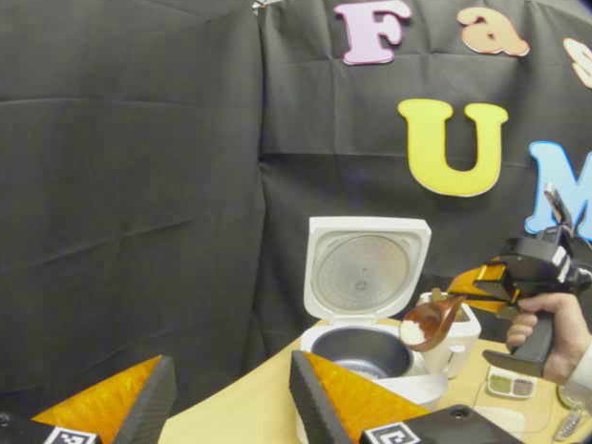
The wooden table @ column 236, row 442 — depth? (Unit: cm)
about 43.6 cm

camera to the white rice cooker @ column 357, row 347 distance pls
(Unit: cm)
about 64.6 cm

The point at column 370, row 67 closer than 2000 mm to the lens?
yes

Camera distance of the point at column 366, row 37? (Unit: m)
about 0.967 m

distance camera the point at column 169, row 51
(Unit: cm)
about 77.2 cm

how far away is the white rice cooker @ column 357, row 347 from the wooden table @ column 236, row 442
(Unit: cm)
about 35.5 cm

